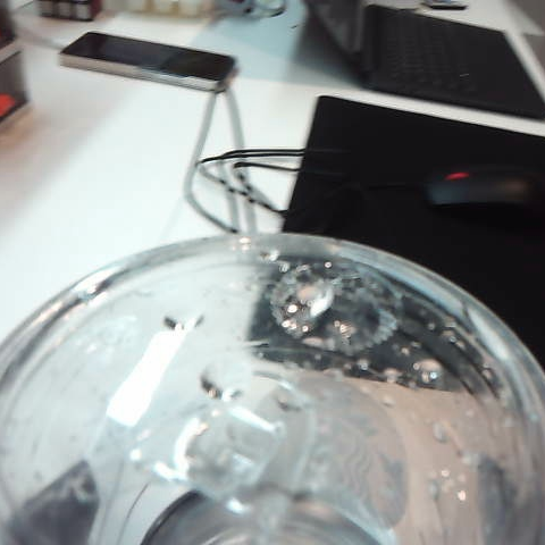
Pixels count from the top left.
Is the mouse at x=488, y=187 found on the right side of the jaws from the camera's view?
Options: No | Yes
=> Yes
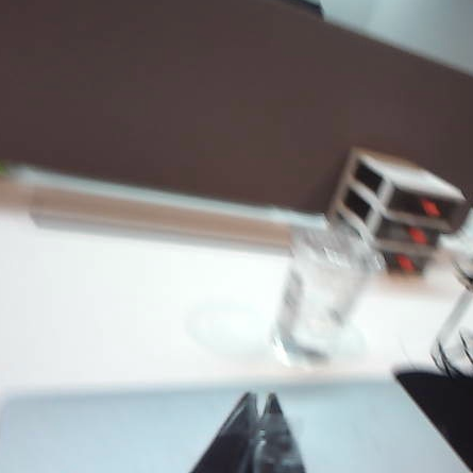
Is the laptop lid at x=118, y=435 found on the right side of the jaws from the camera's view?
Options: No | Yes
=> No
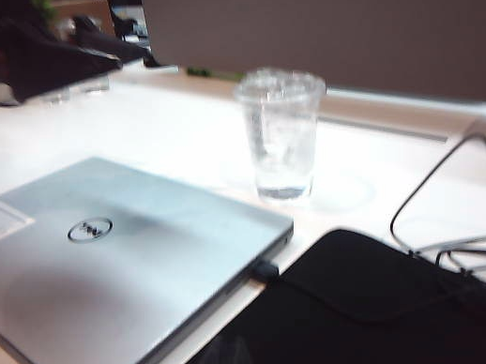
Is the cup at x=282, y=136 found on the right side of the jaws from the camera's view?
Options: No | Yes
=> Yes
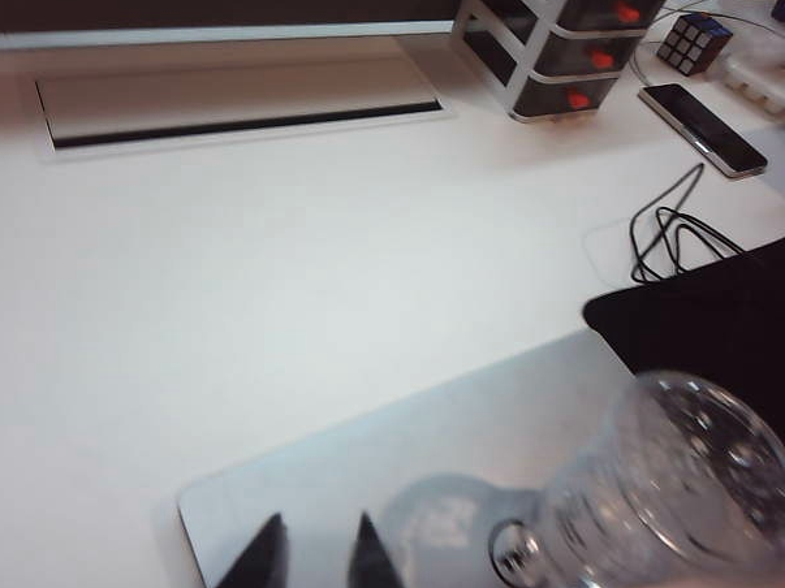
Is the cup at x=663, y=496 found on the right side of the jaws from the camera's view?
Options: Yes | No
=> Yes
